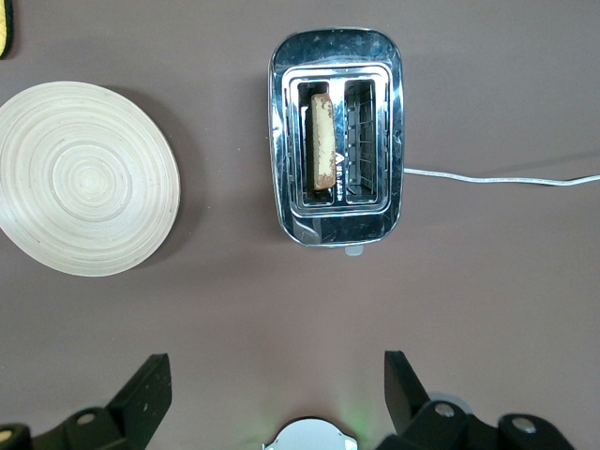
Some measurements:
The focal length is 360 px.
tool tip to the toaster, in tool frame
54 mm to the right / 133 mm up / 265 mm forward
